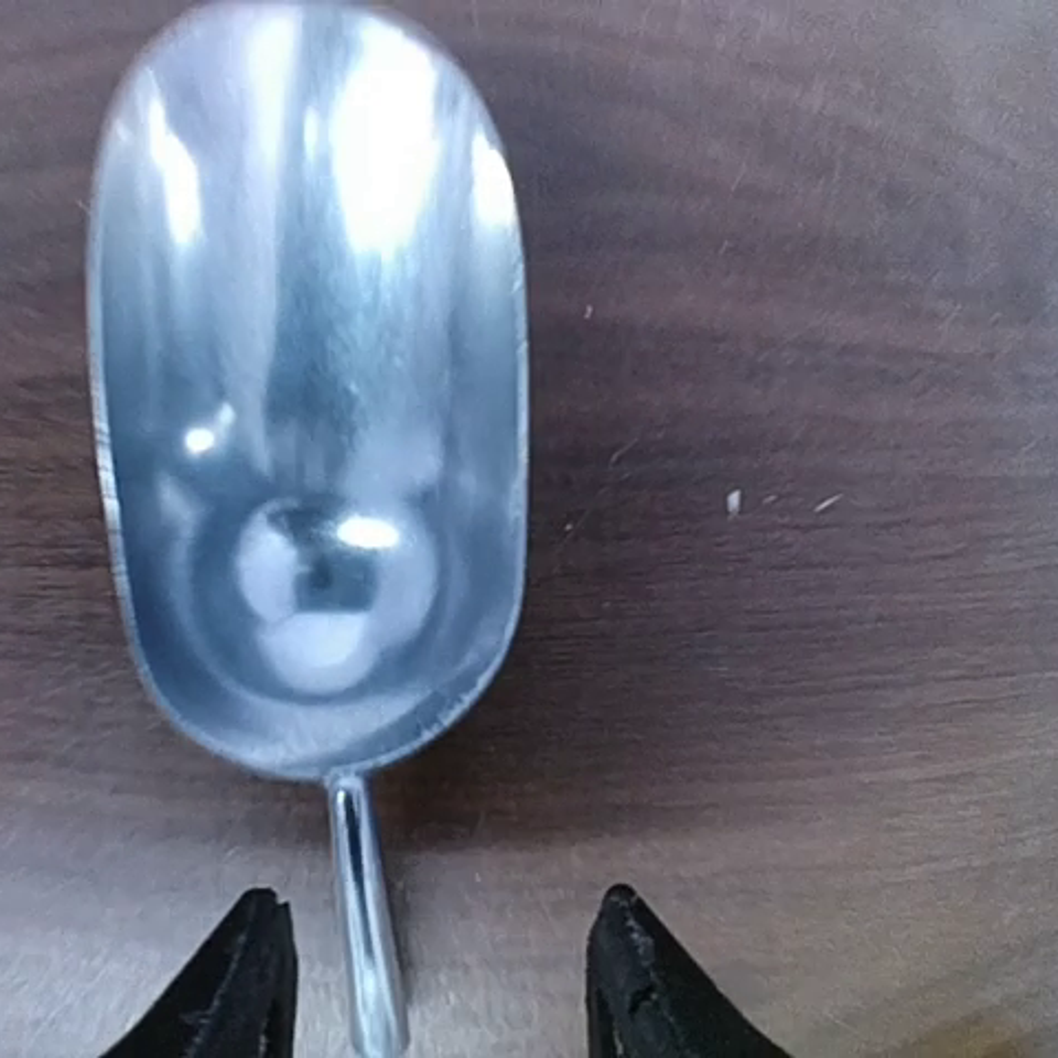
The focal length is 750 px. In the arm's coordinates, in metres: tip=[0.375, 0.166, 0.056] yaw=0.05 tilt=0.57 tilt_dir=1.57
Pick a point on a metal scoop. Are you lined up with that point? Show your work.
Metal scoop: at (307, 263)
Spot straight below the gripper: (432, 841)
Error right in the image ≈ -0.017 m
Error up in the image ≈ 0.089 m
Image right, in the arm's axes = (cos(yaw), sin(yaw)) = (cos(0.05), sin(0.05)) = (0.999, 0.050)
Image up, in the arm's axes = (-sin(yaw), cos(yaw)) = (-0.050, 0.999)
Move = error right × image right + error up × image up = -0.017 × (0.999, 0.050) + 0.089 × (-0.050, 0.999) = (-0.021, 0.088) m
Goal = tip + move = (0.375, 0.166) + (-0.021, 0.088) = (0.354, 0.254) m
Distance to move = √((-0.021)² + 0.088²) = 0.090 m
Lined up (within 0.02 m)? 0.090 ≥ 0.02, so no
